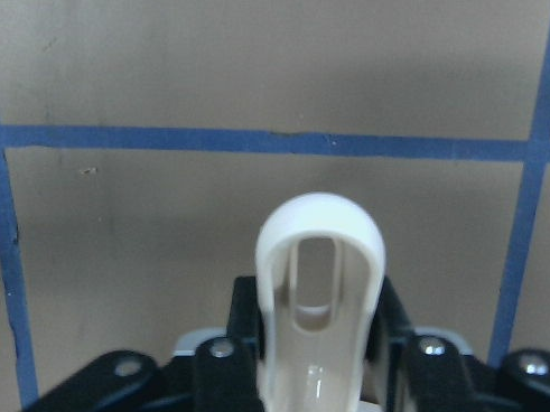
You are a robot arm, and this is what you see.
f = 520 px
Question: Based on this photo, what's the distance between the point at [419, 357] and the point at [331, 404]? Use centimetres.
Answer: 7

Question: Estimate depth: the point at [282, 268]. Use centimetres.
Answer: 14

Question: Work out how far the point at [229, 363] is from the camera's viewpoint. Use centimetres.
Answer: 10

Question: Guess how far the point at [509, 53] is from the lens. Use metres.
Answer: 0.21

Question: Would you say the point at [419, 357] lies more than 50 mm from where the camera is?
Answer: Yes.

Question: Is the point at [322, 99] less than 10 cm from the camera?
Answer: No.

